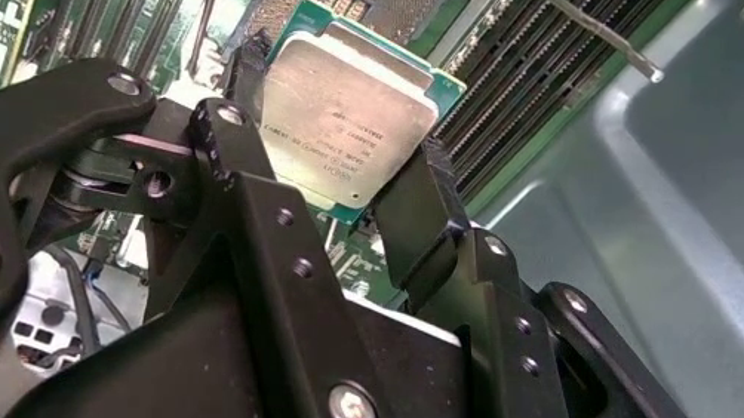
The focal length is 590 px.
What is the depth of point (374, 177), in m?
0.157
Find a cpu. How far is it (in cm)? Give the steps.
Location: (351, 122)
Opposite edges: (266, 71), (410, 156)
Span in pixels = √((410 − 266)² + (156 − 71)²) = 167 px
True span ≈ 4.4 cm
Distance = focal length × true span / span in pixels = 590 × 4.4 / 167 = 15.5 cm
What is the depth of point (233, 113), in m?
0.118
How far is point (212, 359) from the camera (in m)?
0.068
